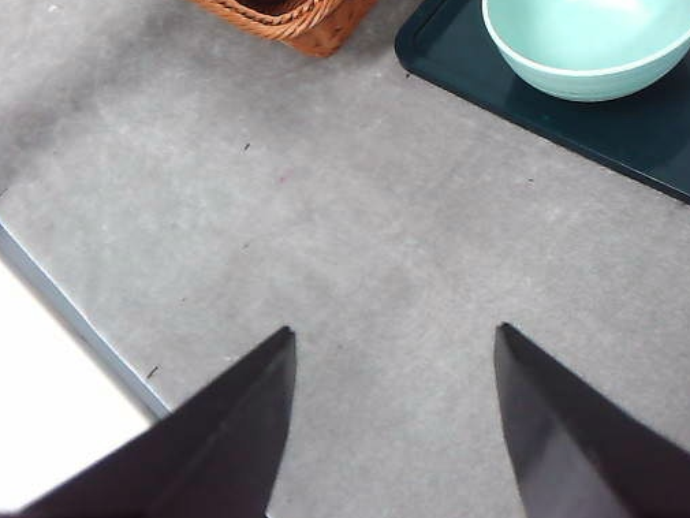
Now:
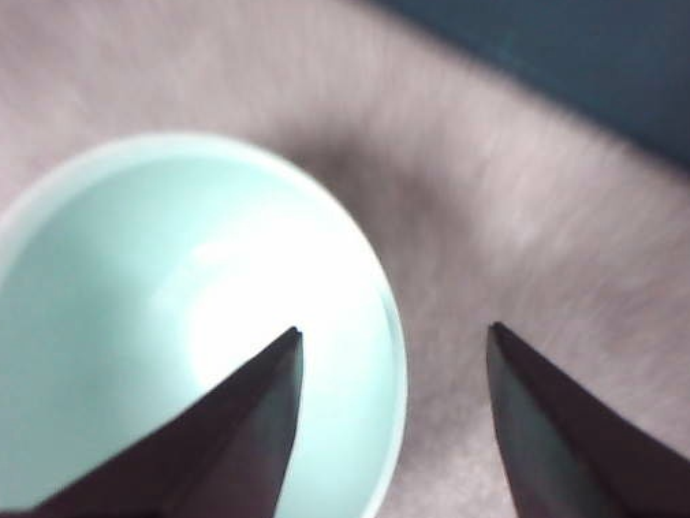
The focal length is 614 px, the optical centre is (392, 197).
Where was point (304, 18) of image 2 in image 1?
[436, 105]
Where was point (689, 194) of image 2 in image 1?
[648, 195]
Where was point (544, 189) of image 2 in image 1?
[565, 191]
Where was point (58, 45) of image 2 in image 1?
[300, 118]
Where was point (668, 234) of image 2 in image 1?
[636, 215]
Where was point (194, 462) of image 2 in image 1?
on the gripper
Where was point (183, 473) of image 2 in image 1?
on the gripper
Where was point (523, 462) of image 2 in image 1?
on the gripper
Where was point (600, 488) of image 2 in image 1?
on the gripper
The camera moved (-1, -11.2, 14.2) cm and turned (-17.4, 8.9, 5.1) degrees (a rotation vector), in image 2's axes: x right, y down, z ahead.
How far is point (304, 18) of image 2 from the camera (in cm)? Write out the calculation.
In image 1: (436, 105)
Lens distortion: small
Without the rotation = (436, 105) rotated by (17.4, -8.9, -5.1) degrees = (321, -102)
Disparity in y = -102 - 18 = -120 px
Pixels from centre = -102 - 197 = -299 px
Depth = (focal length * move down - pixels from centre * move ahead) / disparity = (614 * (-11.2) - (-299) * 14.2) / (-120) = (-6876.8 - (-4245.8)) / (-120) = -2631 / (-120) = 21.9 cm
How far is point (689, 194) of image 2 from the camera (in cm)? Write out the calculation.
In image 1: (648, 195)
Lens distortion: small
Without the rotation = (648, 195) rotated by (17.4, -8.9, -5.1) degrees = (542, -12)
Disparity in y = -12 - 194 = -206 px
Pixels from centre = -12 - 197 = -209 px
Depth = (focal length * move down - pixels from centre * move ahead) / disparity = (614 * (-11.2) - (-209) * 14.2) / (-206) = (-6876.8 - (-2967.8)) / (-206) = -3909 / (-206) = 19.0 cm
